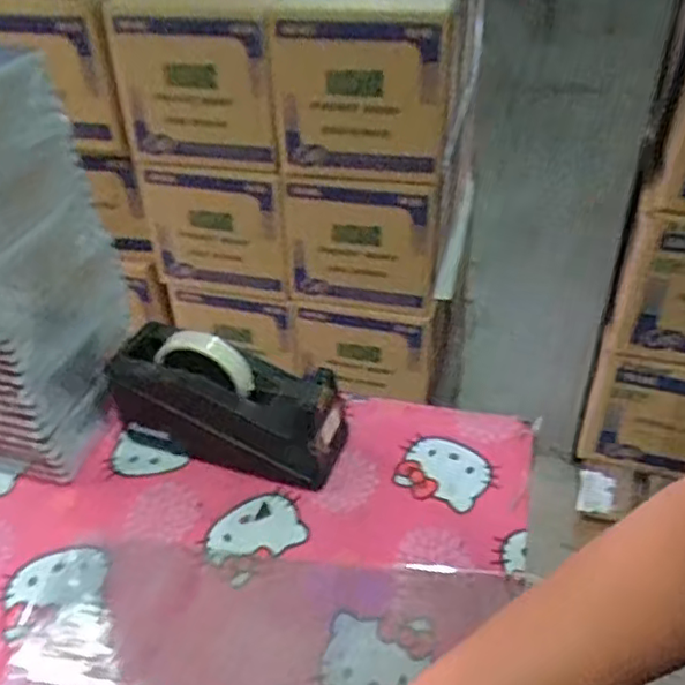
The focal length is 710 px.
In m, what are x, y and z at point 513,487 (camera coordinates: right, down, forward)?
(0.146, 0.124, 0.605)

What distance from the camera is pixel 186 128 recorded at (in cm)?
135.9

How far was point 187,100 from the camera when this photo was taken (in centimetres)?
131.3

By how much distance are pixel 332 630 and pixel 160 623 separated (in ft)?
0.435

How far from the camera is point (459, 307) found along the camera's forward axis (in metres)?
1.532

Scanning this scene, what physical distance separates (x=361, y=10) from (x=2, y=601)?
1062 millimetres

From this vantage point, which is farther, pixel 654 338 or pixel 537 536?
pixel 537 536

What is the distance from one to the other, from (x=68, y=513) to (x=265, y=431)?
0.187 m

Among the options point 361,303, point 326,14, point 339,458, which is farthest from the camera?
point 361,303

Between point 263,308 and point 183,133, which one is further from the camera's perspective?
point 263,308

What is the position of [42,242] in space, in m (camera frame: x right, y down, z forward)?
(-0.240, -0.080, 0.564)

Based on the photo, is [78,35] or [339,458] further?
[78,35]

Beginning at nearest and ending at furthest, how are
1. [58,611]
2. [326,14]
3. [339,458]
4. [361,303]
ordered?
1. [58,611]
2. [339,458]
3. [326,14]
4. [361,303]

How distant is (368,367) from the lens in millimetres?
1583

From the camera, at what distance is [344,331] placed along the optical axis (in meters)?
1.529

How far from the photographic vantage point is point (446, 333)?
1547 millimetres

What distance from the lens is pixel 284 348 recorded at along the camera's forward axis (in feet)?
5.293

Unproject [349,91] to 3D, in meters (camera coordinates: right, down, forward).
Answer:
(0.013, -0.439, 1.237)

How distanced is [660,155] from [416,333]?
590 mm

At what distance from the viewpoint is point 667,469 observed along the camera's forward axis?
4.806 ft

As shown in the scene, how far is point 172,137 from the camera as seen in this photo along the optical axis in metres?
1.376

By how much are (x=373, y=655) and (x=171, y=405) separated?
265 mm

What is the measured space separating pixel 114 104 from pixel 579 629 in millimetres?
1349
